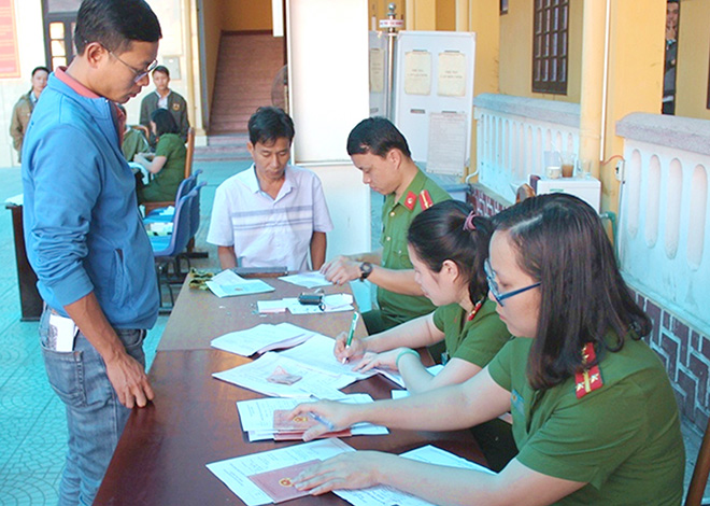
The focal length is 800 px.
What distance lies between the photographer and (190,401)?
80.4 inches

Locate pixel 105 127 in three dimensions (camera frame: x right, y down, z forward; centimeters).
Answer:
(-63, -32, 201)

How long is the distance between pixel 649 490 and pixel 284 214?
2.50m

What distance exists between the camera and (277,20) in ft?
14.1

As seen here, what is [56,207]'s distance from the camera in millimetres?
1847

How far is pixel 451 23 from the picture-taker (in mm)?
12828

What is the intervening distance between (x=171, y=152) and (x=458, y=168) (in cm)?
239

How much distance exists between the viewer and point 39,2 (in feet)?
45.4

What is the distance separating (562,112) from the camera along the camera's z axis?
15.5 feet

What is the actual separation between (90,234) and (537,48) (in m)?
6.15

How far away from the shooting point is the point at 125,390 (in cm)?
199

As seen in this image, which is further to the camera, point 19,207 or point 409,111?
point 409,111

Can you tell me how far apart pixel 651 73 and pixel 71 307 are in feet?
9.78

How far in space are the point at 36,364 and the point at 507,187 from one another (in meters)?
3.61

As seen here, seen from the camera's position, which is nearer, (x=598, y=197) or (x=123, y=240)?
(x=123, y=240)

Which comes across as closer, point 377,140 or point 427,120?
point 377,140

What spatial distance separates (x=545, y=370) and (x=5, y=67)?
1434 centimetres

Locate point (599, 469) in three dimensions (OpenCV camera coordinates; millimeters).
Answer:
(435, 385, 1416)

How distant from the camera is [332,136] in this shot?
4.61m

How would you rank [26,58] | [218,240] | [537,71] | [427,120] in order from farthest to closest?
[26,58], [537,71], [427,120], [218,240]

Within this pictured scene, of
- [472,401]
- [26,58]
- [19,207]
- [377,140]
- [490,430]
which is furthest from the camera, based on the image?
[26,58]

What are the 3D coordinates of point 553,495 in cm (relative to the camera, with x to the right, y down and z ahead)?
(36, 44, 144)

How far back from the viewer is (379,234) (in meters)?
7.90
